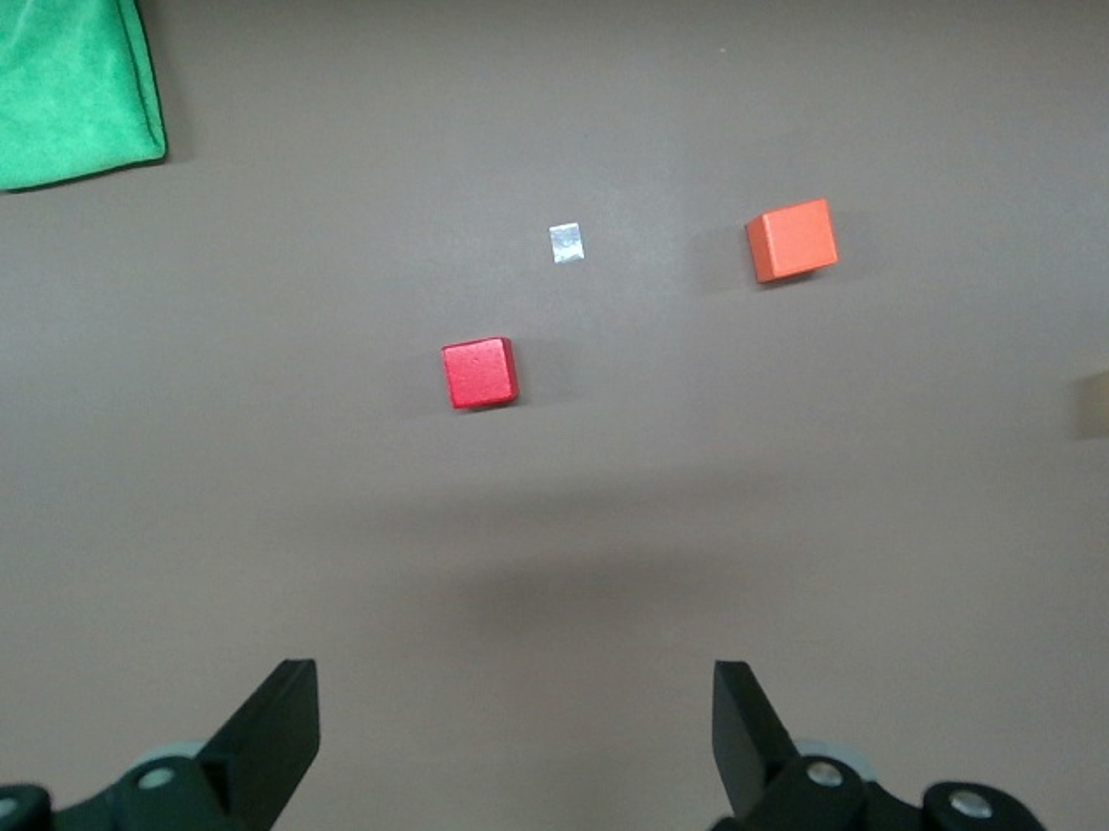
**Question:** Measuring distance in pixels from the image's bottom edge, which of the orange cube @ (791, 238) or the red block @ (479, 367) is closer?
**Answer:** the red block

**Question:** If the picture stays fixed, which way must the frame move to put the green cloth @ (78, 94) in the centre, left or right?
**Answer:** left

**Question:** Which side of the orange cube @ (791, 238), left or right from the camera's view, can a gripper come in from sideways with no risk of bumping the red block @ (479, 367)?
**Answer:** right

**Question:** If the arm picks up objects in order from the left of the image to the right, which does it grab first, the orange cube @ (791, 238) or the red block @ (479, 367)?
**Answer:** the red block

